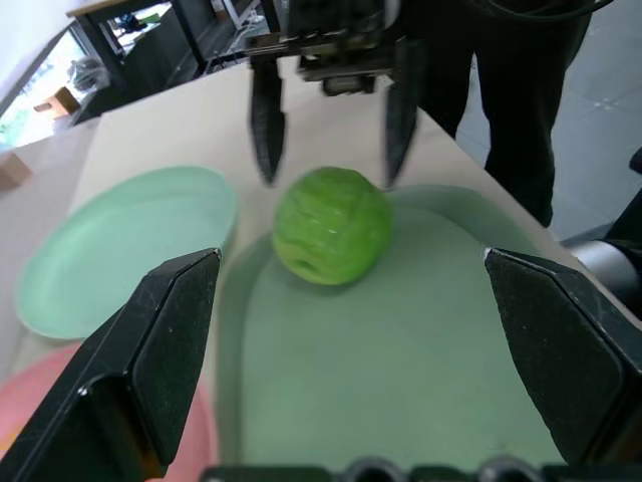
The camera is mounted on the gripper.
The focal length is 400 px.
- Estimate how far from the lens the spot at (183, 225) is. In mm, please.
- 340 mm.
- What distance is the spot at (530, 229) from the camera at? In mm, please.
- 253 mm.
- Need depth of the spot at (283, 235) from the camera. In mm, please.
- 225 mm.
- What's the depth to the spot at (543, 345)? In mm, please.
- 78 mm.
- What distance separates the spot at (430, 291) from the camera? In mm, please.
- 237 mm.
